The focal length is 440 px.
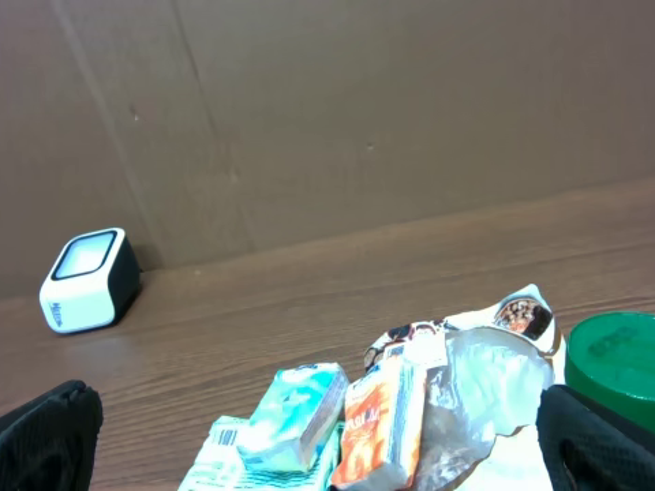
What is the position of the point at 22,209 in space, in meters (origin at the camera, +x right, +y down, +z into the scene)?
(-0.455, -0.054, 0.655)

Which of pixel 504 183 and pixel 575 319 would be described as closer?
pixel 575 319

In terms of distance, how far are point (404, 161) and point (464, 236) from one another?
0.414 ft

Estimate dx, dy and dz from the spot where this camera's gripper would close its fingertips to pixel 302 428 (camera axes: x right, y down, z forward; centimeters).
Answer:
(-1.5, 7.3, 16.5)

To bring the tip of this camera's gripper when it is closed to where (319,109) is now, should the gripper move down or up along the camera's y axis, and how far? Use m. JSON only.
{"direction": "up", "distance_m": 0.206}

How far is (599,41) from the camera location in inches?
19.89

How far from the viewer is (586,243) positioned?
466 mm

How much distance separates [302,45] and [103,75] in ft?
0.845

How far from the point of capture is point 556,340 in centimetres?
33.4

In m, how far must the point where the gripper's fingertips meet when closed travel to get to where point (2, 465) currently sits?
0.057

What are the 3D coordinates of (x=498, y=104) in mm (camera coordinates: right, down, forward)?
(211, -174, 544)

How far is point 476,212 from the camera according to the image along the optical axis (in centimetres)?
59.7

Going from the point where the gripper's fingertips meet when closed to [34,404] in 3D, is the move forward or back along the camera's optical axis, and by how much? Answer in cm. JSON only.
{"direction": "back", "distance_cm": 1.7}

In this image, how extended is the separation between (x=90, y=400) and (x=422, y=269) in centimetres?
43.6

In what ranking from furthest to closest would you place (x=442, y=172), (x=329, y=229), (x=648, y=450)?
(x=329, y=229), (x=442, y=172), (x=648, y=450)

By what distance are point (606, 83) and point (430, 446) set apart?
0.493 m

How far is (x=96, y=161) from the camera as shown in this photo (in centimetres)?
61.1

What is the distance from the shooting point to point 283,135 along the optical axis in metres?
0.577

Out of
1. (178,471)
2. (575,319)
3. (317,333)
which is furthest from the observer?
(317,333)

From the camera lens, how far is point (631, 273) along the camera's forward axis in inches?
15.95

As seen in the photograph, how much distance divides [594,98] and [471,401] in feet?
1.456

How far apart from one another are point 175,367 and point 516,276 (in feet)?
1.158

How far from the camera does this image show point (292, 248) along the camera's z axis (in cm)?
62.9

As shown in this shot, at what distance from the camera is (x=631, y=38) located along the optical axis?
1.647 feet

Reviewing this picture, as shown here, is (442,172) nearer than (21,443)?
No

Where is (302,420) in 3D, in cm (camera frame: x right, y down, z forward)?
(-1.5, 10.5, 26.5)

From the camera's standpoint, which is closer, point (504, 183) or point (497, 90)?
point (497, 90)
